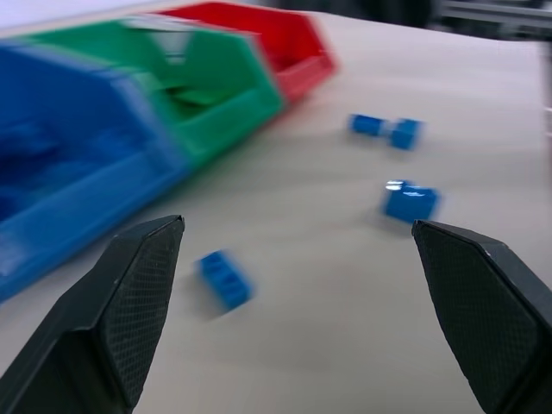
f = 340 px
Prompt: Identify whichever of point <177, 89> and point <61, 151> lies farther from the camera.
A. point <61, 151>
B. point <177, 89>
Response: B

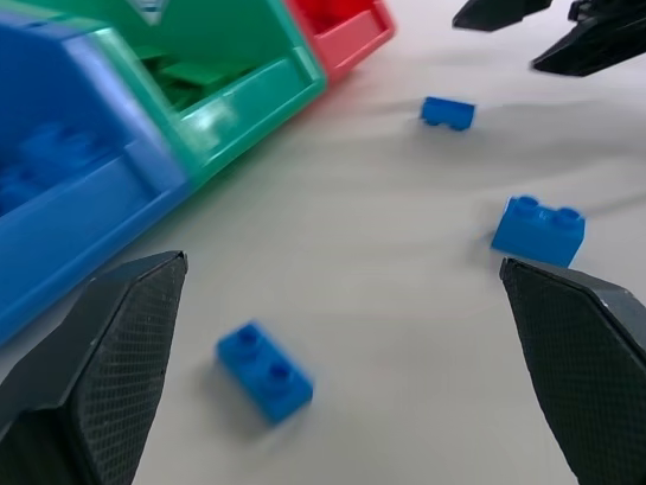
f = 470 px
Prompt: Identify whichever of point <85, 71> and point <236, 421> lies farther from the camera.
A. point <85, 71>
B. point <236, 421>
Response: A

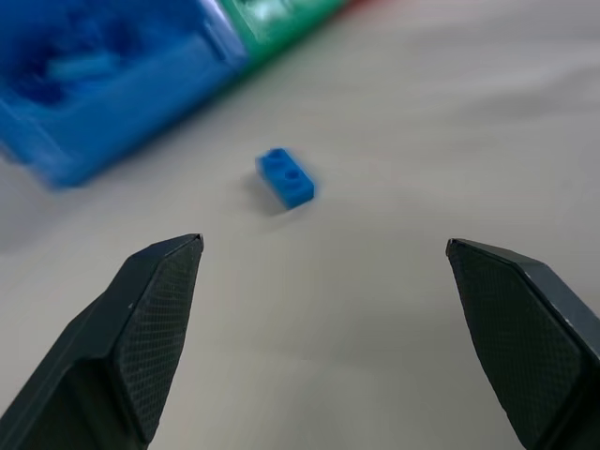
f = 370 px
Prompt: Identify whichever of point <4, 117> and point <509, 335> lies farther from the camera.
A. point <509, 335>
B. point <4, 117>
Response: B

